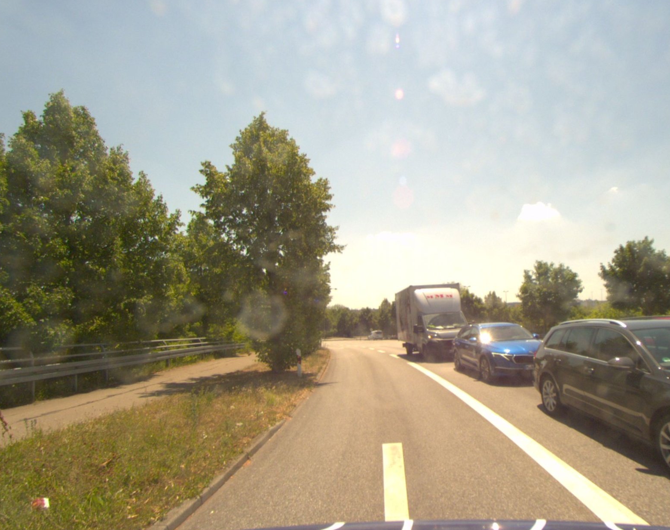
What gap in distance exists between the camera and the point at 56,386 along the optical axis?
11.4m

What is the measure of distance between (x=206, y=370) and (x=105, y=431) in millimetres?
10305

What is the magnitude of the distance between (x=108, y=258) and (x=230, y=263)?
4.21 metres

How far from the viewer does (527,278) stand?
42.2 meters

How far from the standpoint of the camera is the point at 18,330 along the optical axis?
9.53 meters

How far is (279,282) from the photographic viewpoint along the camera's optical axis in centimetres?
1290

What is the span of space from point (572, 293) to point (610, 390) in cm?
3937

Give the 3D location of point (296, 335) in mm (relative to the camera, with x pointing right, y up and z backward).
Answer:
(-1152, -2389, -13370)

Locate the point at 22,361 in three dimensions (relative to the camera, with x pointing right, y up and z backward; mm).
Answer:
(-6861, -2285, -10154)

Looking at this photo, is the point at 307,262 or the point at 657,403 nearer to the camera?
the point at 657,403

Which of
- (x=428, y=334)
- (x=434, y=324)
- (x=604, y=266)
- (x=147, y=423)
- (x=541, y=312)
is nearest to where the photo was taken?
(x=147, y=423)

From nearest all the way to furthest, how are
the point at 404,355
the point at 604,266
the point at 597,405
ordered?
the point at 597,405, the point at 404,355, the point at 604,266

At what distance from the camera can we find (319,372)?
13.9 m

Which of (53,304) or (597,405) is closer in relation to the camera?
(597,405)

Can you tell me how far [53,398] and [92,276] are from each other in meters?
3.39

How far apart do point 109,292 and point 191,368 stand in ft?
19.6

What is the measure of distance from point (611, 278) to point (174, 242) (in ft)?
110

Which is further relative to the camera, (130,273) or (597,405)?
(130,273)

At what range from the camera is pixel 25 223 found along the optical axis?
434 inches

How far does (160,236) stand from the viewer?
14635 mm

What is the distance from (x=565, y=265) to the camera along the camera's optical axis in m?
39.0

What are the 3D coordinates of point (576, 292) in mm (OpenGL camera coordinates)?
(25944, -2673, -37792)

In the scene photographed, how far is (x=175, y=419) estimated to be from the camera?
7.07 meters
